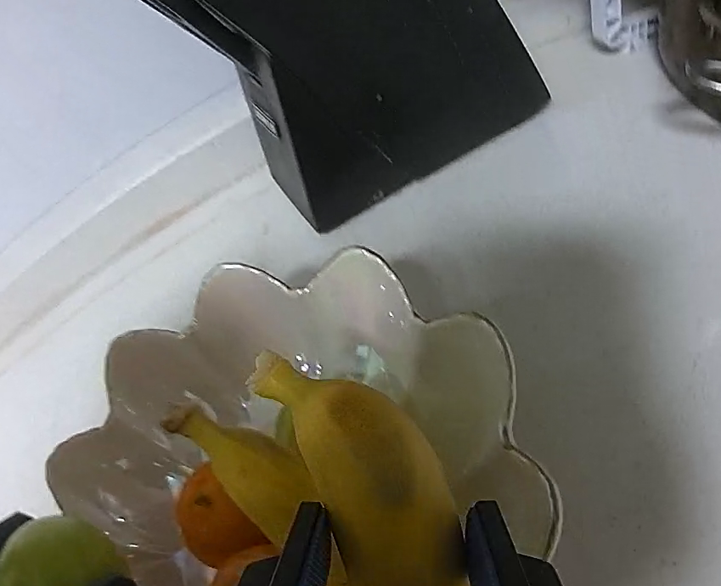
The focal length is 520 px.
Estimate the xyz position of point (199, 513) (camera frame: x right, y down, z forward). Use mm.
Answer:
(-61, 79, 175)

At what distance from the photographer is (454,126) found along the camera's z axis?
11.28 inches

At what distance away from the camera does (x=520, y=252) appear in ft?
0.830

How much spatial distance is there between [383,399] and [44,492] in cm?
26.1

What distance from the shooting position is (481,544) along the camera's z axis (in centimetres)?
9.4

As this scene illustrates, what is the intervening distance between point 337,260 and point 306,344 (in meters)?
0.040

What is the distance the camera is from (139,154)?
1.094 feet

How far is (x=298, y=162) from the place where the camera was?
0.853 ft

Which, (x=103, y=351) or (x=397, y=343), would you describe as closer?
(x=397, y=343)

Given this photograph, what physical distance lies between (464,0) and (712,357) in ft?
0.676

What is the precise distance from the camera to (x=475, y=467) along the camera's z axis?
0.157 metres

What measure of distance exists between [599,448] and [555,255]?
3.96 inches

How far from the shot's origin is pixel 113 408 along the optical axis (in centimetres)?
20.9

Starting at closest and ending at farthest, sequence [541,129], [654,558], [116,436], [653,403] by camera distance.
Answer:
[654,558] < [653,403] < [116,436] < [541,129]

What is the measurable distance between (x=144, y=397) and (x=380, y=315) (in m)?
0.111

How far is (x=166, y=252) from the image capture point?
1.142 feet

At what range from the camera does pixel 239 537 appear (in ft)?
0.549

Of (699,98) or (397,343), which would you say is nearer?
(397,343)

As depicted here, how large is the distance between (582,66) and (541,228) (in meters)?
0.172

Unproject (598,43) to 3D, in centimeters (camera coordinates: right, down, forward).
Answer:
(18.0, -20.5, 35.1)

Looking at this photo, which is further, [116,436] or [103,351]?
[103,351]

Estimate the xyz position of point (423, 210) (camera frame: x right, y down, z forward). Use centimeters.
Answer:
(3.4, -4.7, 29.0)

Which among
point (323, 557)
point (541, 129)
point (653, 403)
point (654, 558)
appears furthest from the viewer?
point (541, 129)
